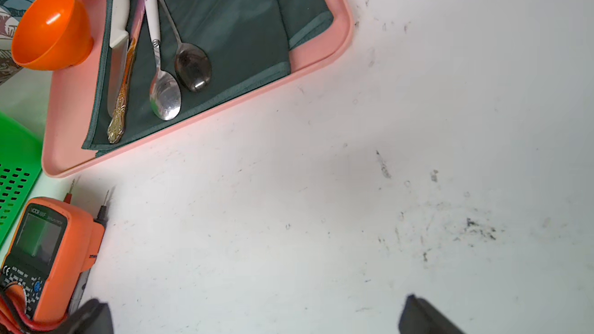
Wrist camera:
Please estimate the fingertips' distance from the orange multimeter seen at (x=51, y=254).
=> ~257 mm.
Determine if the end effector, advanced 100 mm along its pointing direction, would still be short of the pink tray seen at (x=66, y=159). Write 1 for yes and 0 for no.
=> 1
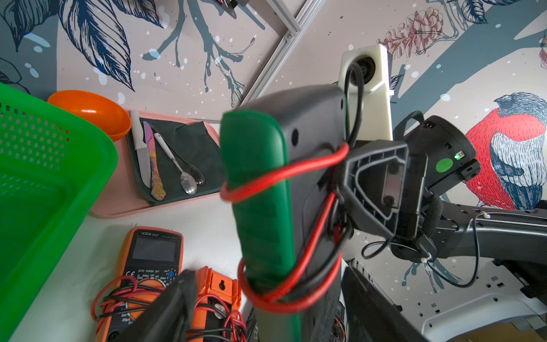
Please estimate the fingertips' distance from the green basket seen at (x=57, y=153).
=> ~363 mm.
Determine if the end effector, advanced 300 mm along its pointing direction, would still be short of the red multimeter. Write 1 for yes and 0 for no.
=> 0
